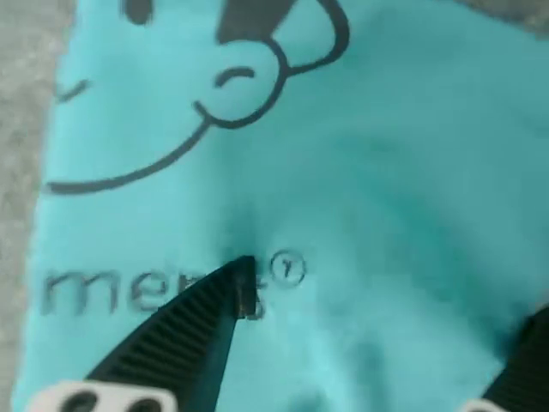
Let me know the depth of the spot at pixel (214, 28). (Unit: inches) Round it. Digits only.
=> 4
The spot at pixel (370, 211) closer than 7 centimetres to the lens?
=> No.
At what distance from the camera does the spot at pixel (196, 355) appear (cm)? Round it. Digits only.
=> 9
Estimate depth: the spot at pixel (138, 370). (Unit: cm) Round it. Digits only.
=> 8
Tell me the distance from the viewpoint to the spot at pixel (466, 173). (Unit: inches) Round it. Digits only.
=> 4
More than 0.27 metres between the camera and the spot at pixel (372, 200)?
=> No.
